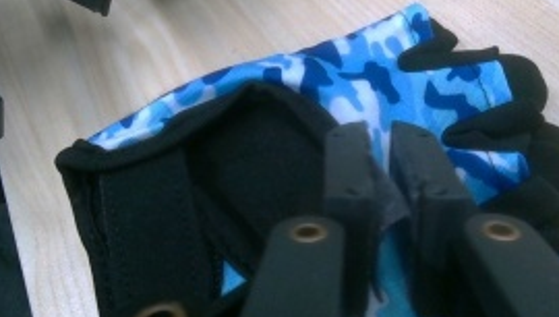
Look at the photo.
- What's the range from the camera to the spot at (x=179, y=208) (mm)?
- About 110 mm.
- If I'm looking through this camera, how far away is the spot at (x=77, y=175) (mm)?
- About 122 mm.
- Depth of the spot at (x=442, y=255) from the viewer (mm)?
- About 71 mm.
- What's the range from the camera to the spot at (x=44, y=114) (mm)?
- About 190 mm.
- At what distance from the camera does the spot at (x=212, y=173) appear (mm)?
- About 118 mm.
